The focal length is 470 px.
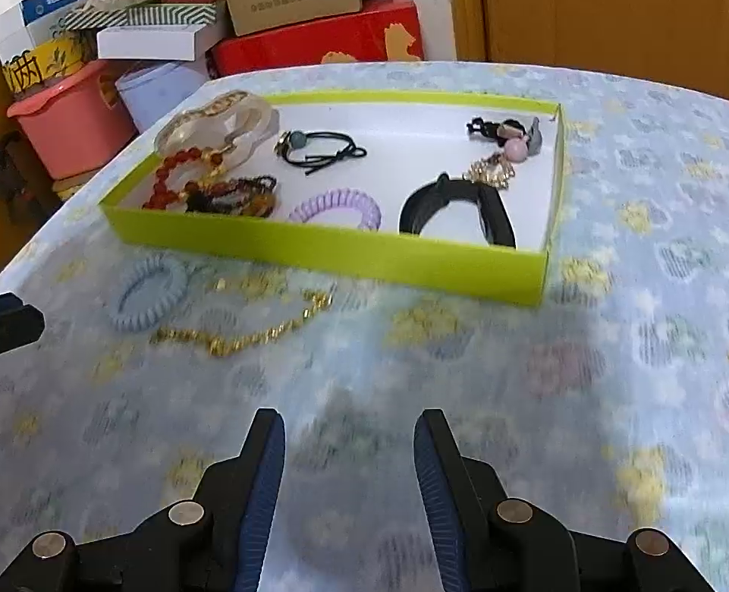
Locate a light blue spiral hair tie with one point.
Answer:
(149, 295)

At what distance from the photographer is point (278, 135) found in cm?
36.0

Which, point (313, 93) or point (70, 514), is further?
point (313, 93)

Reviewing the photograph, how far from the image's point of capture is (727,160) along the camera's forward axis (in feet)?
0.850

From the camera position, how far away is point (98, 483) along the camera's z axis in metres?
0.171

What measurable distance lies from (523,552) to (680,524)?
111 mm

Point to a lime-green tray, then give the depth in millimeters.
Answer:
(350, 250), 218 millimeters

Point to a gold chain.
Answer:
[220,347]

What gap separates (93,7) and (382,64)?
63.8 cm

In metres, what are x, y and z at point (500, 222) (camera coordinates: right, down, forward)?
(0.065, -0.036, 0.216)

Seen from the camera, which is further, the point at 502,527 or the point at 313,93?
the point at 313,93

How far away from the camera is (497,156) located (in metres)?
0.278

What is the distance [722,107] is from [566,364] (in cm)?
35.3

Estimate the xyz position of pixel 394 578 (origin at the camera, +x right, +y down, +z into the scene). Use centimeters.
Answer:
(1.1, 9.3, 13.4)

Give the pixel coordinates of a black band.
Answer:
(460,208)

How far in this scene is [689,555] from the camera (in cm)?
11.4

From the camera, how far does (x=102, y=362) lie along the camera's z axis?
0.221m

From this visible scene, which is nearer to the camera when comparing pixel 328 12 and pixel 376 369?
pixel 376 369

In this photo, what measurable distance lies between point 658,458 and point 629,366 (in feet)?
0.140

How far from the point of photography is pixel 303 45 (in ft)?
2.584

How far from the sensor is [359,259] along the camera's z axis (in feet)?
0.725
